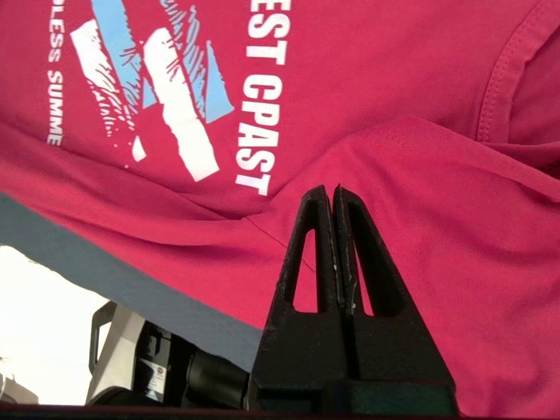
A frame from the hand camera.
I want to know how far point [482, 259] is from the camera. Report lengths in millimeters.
around 193mm

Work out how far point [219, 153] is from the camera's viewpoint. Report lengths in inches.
around 9.9in

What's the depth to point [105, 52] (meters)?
around 0.268m

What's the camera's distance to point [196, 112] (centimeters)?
around 25.2cm

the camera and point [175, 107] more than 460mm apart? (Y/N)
N

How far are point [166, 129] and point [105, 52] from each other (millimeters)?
around 71mm

